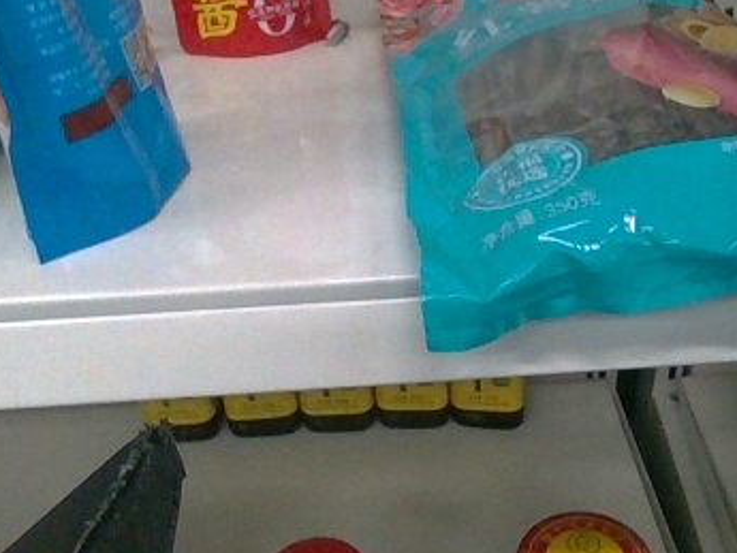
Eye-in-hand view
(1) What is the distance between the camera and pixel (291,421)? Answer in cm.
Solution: 69.5 cm.
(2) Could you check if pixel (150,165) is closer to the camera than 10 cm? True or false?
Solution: False.
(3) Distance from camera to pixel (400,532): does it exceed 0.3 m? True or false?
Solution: True.
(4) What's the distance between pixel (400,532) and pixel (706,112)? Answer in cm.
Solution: 40.0 cm.
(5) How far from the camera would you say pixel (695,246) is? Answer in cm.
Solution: 24.4 cm.
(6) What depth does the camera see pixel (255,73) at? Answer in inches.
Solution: 19.6 in.
